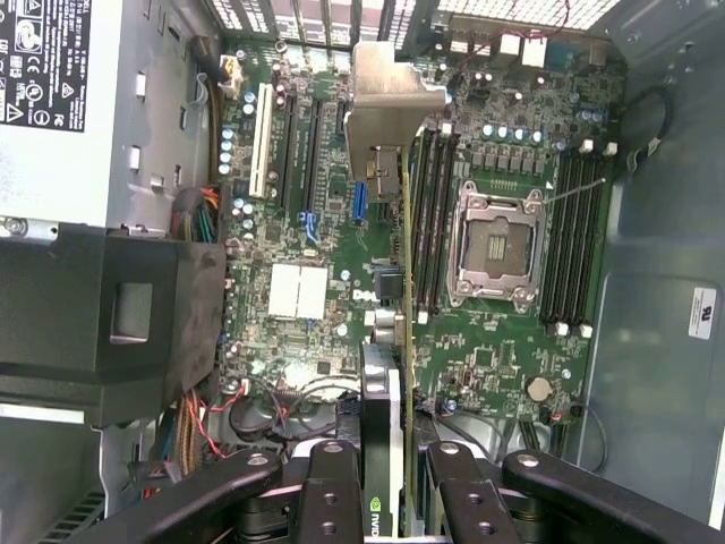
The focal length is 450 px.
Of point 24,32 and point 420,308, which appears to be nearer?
point 24,32

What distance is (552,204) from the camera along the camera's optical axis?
0.366 meters

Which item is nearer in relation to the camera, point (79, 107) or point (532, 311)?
point (79, 107)

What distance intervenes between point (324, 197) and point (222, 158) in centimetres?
8.5

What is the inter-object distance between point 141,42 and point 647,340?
365 millimetres

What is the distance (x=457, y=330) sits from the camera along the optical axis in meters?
0.370

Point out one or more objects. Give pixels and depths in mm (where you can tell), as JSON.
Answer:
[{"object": "gpu", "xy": [384, 409]}, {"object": "green motherboard", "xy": [307, 227], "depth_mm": 350}, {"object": "square silver processor socket", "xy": [499, 243], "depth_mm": 365}]

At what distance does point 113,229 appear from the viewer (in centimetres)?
21.8

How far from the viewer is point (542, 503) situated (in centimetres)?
9.4

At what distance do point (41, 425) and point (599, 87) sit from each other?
484 mm

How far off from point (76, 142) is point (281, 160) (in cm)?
16.4

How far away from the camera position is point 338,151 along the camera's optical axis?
0.358m

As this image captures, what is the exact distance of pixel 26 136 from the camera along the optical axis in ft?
0.683

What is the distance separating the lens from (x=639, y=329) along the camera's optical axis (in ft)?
1.046

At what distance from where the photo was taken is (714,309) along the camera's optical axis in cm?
25.5

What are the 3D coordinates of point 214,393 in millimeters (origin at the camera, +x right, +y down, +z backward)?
(-118, 94, -357)

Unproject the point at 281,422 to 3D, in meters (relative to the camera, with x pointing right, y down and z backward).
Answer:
(-0.064, 0.116, -0.357)

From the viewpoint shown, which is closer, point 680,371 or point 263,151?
point 680,371
